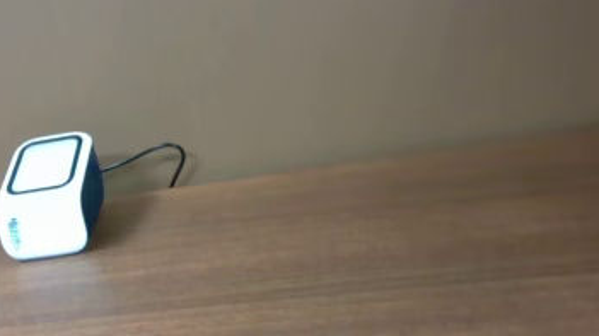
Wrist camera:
What's the camera depth reading for point (512, 254)? Round it.
44 cm
Distance from point (442, 268) to point (53, 273)? Round it.
34 cm
How far is point (512, 254) away from point (115, 135)? Round it.
43 cm
How far back from the lens is point (410, 16)? Round it.
59 cm
